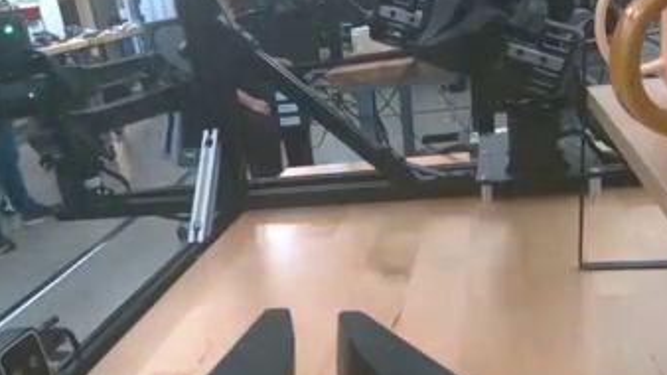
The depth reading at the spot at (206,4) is 784 millimeters.
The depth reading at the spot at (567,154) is 744 millimeters.
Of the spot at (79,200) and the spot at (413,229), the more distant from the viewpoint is the spot at (79,200).
